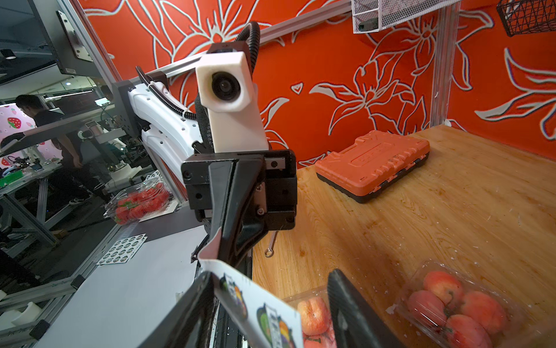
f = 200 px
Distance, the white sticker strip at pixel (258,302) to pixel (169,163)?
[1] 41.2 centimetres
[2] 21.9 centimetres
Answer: 1
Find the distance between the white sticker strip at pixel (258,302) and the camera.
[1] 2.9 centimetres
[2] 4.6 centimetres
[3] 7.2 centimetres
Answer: 3
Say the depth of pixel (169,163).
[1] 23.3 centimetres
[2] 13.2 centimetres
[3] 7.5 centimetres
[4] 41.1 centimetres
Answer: 4
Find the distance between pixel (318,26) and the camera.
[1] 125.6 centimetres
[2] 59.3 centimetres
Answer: 2
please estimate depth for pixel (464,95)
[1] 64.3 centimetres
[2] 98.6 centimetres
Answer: 1
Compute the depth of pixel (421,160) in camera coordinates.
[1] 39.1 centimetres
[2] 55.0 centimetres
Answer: 2
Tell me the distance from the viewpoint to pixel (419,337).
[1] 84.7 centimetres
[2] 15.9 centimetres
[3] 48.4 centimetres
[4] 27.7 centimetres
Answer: 4
